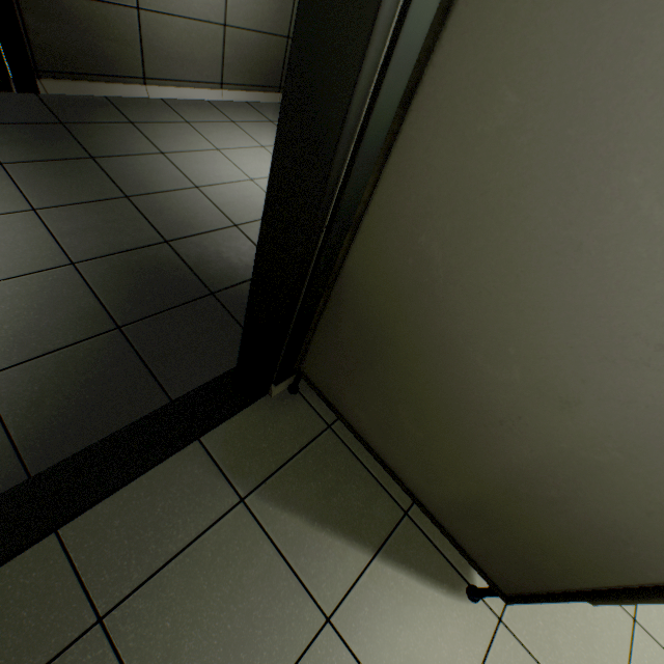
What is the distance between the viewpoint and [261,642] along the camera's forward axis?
3.48 ft

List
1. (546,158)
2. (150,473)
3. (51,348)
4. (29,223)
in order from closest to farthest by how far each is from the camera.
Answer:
(546,158), (150,473), (51,348), (29,223)

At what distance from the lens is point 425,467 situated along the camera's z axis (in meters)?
1.19

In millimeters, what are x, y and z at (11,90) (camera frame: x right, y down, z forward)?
(-2470, -1862, 2562)

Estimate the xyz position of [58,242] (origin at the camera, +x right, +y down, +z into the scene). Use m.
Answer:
(-1.49, -0.49, 1.81)

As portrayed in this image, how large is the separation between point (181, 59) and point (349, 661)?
450 centimetres

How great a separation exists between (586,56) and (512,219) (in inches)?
10.3

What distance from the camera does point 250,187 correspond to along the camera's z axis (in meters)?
2.75

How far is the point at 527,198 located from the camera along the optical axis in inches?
25.9

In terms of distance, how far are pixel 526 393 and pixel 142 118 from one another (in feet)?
11.9

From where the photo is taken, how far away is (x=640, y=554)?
2.59ft

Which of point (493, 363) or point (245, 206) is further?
point (245, 206)

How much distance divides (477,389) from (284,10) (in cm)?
450

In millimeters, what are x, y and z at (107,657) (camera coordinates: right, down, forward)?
(-641, 928, 947)

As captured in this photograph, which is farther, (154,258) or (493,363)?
(154,258)

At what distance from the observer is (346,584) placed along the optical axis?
1228mm

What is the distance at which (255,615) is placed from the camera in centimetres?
110

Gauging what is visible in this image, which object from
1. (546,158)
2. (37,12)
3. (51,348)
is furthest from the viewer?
(37,12)

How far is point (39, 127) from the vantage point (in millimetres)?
2395

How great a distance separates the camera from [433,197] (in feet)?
2.57

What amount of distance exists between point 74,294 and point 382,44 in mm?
1736

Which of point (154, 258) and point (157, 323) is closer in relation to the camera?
point (157, 323)

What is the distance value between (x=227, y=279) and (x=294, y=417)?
96 cm
